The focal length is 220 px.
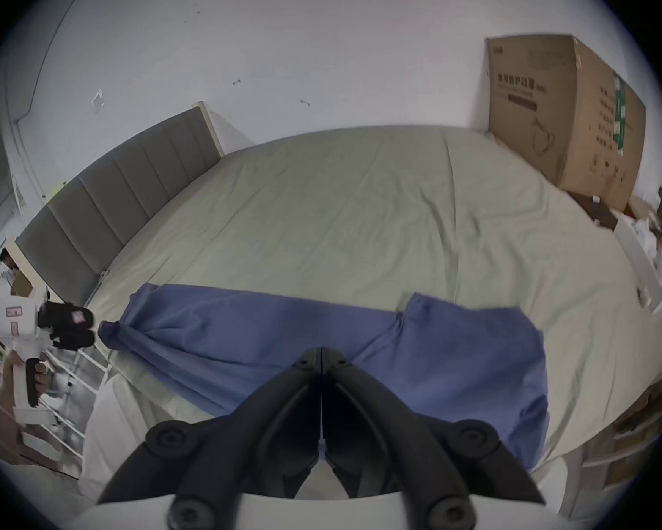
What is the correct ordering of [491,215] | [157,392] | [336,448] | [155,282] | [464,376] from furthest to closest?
[155,282] → [491,215] → [157,392] → [464,376] → [336,448]

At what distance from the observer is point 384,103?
2.647 ft

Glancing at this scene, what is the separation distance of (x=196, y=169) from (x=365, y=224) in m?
1.01

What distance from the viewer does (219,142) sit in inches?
41.23

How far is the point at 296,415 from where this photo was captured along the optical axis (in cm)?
6.5

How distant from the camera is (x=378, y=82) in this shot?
2.410 feet

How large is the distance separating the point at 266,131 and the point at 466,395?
1.28 m

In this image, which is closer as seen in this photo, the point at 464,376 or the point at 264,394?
the point at 264,394

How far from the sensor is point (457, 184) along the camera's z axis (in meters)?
0.42

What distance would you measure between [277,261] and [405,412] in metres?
0.32

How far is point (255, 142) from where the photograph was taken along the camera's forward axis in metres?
1.04

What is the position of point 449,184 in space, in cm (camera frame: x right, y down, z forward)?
(27.2, -18.1, 42.3)

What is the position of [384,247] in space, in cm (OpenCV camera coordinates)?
(8.3, -2.6, 32.6)

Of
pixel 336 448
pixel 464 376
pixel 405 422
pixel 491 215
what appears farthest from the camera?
pixel 491 215

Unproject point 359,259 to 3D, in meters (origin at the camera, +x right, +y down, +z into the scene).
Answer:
(0.042, -0.008, 0.318)

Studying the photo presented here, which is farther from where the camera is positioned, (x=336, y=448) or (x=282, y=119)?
(x=282, y=119)

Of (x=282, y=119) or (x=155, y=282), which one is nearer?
(x=155, y=282)

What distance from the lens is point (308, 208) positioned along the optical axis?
437mm

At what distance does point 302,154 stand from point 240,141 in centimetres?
62.7

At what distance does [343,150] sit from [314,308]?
598 mm

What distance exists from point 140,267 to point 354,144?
2.583ft

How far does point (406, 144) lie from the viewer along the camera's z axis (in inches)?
25.06

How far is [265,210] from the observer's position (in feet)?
1.53
